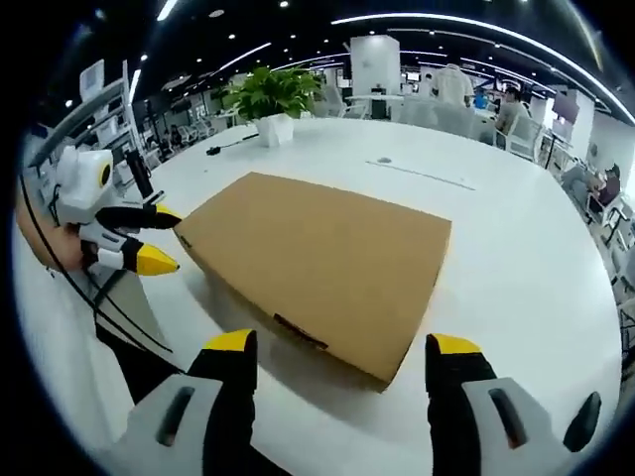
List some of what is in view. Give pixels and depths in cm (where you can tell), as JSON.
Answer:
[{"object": "black cable", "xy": [214, 150]}, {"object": "potted green plant", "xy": [270, 99], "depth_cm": 58.1}, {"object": "flat brown cardboard shoe box", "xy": [317, 253], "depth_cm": 16.1}, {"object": "white table", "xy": [516, 258]}]

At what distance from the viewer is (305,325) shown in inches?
4.61

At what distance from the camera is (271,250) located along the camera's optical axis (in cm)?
16.9

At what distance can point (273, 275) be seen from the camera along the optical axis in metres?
0.15

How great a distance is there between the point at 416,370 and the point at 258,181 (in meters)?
0.30

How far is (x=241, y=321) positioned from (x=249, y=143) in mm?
914

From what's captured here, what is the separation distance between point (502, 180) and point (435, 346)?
1.977 ft

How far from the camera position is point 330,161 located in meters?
0.55

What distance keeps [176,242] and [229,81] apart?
6797 mm

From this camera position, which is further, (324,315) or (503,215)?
(503,215)

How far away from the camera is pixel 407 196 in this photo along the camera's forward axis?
0.39 meters

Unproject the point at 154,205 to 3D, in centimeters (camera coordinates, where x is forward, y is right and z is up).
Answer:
(21.1, -25.1, 5.1)

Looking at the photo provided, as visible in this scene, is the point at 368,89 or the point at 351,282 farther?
the point at 368,89

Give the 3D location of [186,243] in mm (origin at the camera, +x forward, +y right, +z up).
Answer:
(196, -167, -1)

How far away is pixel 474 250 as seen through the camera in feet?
0.87

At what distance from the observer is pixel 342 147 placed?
639 mm

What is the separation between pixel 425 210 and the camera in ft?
1.14

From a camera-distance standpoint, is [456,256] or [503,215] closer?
[456,256]
